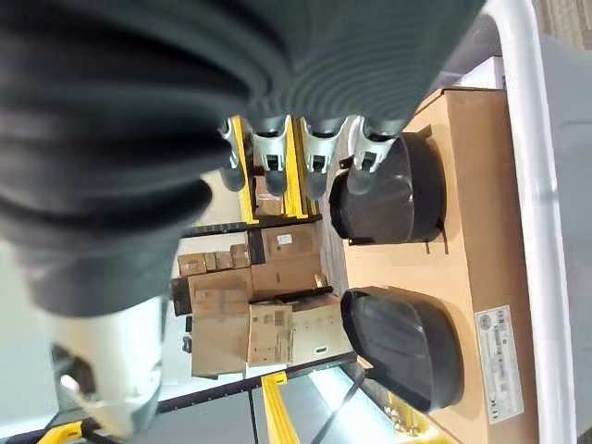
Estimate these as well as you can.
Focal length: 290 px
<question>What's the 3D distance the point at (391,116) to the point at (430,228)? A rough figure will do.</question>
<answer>31 centimeters</answer>
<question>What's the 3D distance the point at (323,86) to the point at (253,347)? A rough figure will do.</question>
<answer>173 centimeters</answer>
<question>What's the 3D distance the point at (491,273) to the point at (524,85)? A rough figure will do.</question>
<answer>20 centimeters</answer>
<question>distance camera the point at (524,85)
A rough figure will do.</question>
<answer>29 centimeters</answer>
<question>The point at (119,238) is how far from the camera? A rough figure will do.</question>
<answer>6 centimeters</answer>
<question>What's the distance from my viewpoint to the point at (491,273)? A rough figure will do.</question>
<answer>34 centimeters</answer>
